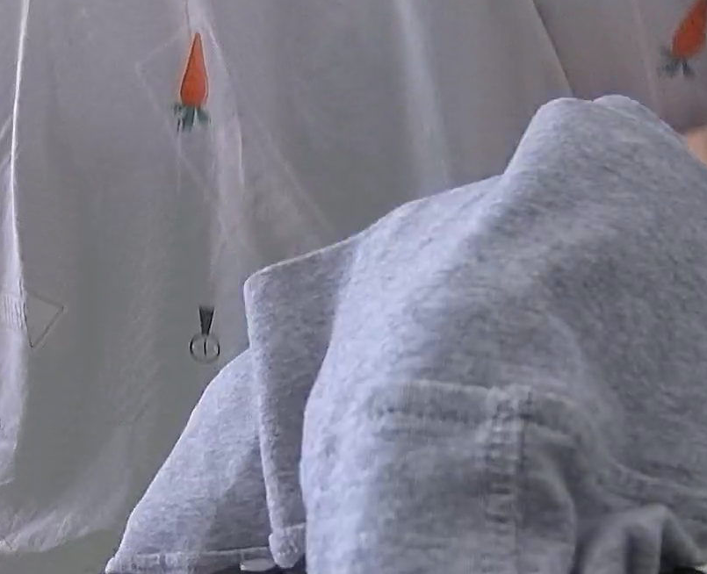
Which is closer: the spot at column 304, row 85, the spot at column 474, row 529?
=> The spot at column 474, row 529 is in front.
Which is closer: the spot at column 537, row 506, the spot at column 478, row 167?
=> The spot at column 537, row 506 is in front.
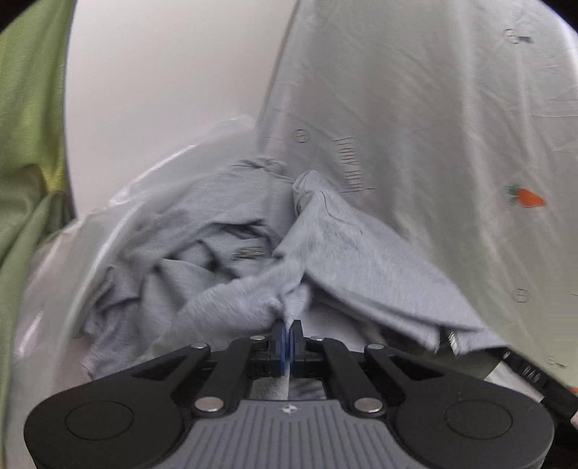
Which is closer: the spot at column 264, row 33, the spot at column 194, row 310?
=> The spot at column 194, row 310 is in front.
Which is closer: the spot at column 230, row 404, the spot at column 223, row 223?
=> The spot at column 230, row 404 is in front.
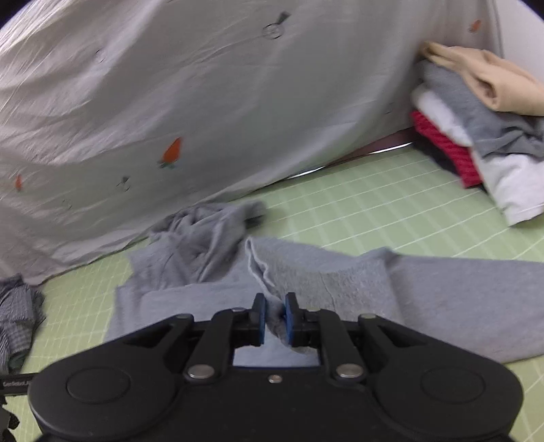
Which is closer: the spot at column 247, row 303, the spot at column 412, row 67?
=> The spot at column 247, row 303 is in front.
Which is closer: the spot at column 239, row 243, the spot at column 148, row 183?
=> The spot at column 239, row 243 is in front.
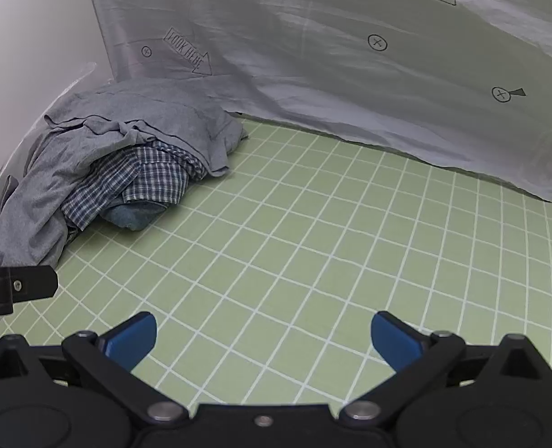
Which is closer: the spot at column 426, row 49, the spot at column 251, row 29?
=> The spot at column 426, row 49 is in front.
